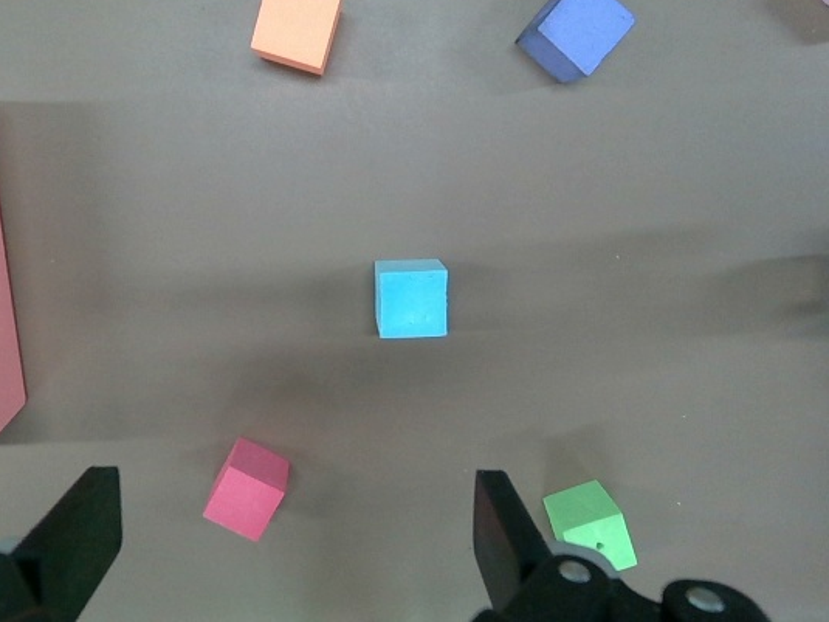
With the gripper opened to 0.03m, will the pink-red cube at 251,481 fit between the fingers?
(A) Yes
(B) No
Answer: B
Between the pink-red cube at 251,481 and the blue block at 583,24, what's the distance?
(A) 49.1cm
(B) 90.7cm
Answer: A
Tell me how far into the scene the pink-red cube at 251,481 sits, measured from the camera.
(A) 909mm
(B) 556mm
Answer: B
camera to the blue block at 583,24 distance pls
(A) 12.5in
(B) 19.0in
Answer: B
